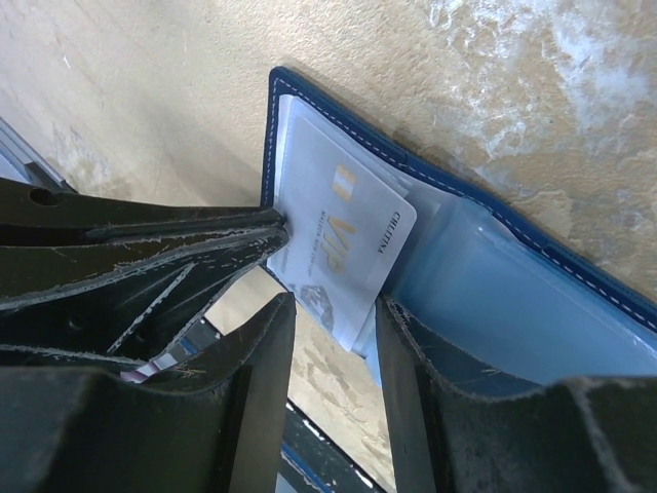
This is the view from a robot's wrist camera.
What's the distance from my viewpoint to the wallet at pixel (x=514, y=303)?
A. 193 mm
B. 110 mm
B.
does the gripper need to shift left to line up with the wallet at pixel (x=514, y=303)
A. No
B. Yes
A.
